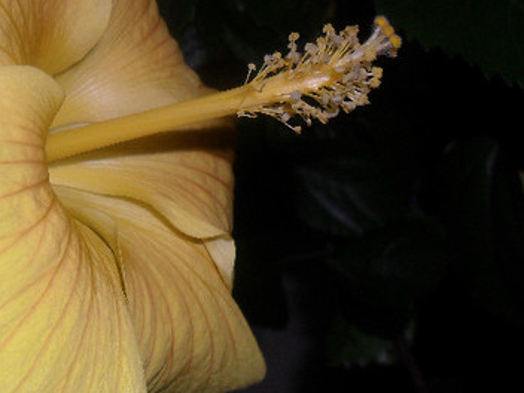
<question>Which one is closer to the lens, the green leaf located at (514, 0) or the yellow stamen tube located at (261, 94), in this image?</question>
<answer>the yellow stamen tube</answer>
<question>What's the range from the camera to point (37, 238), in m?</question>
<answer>0.179 m</answer>
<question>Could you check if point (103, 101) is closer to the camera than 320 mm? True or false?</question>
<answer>true</answer>
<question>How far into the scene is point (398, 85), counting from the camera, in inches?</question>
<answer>15.2 in</answer>
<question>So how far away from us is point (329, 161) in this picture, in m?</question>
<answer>0.376 m</answer>
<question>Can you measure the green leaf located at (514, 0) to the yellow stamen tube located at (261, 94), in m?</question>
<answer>0.095 m</answer>
